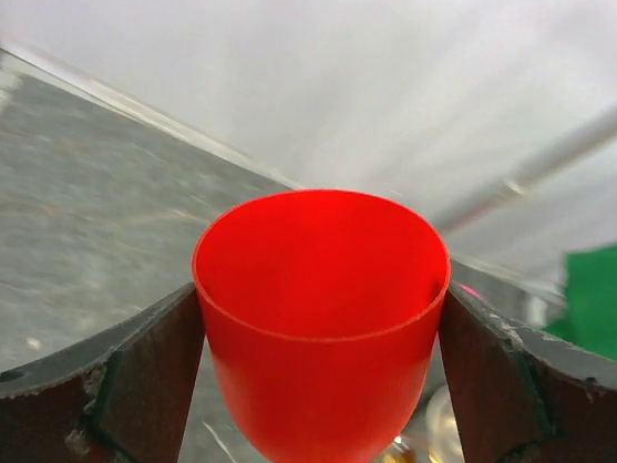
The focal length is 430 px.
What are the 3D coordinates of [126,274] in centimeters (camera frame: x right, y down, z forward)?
(-21.8, 5.1, 52.8)

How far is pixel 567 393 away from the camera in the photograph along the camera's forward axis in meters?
0.066

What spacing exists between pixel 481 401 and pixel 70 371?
0.092 m

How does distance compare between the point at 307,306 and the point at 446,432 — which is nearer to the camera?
the point at 307,306

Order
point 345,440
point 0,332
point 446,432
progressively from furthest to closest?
point 0,332, point 446,432, point 345,440

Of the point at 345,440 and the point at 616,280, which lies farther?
the point at 616,280

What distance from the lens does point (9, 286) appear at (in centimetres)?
46.7

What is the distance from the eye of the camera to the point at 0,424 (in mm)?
59

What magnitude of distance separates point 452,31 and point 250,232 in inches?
15.78

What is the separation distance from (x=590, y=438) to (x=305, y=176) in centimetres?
64.5

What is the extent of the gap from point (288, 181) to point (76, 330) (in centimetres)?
36.5

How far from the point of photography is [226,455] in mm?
492

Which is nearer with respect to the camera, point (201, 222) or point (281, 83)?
point (281, 83)

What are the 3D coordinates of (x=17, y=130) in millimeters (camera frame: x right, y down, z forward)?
(-357, -124, 541)

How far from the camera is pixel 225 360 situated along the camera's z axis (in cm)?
12.6

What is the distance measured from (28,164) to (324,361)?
0.555 metres

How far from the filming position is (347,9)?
1.509 ft

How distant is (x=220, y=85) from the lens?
0.576 meters

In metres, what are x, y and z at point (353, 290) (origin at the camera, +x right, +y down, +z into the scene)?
(0.020, 0.025, 0.185)

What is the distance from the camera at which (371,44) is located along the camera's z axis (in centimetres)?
48.8

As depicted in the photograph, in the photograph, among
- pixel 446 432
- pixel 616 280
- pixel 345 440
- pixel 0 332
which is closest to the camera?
pixel 345 440

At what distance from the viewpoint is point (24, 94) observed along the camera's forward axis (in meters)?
0.565

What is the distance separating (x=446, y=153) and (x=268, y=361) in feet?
1.796
